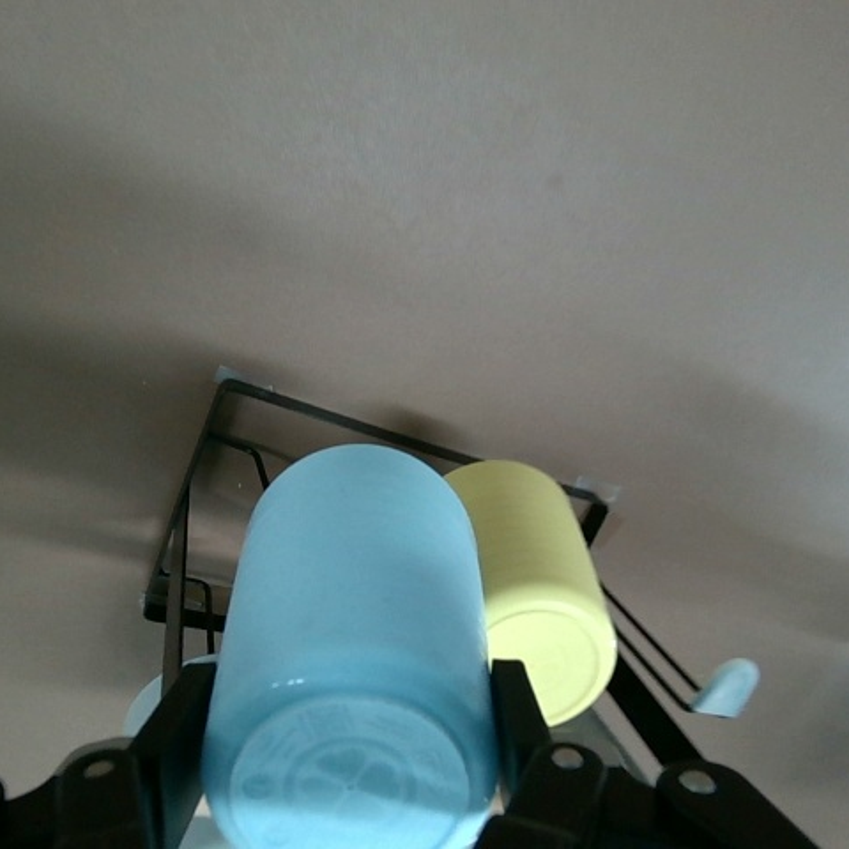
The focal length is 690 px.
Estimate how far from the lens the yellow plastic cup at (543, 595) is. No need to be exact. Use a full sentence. The yellow plastic cup at (543, 595) has a depth from the camera of 21 cm.
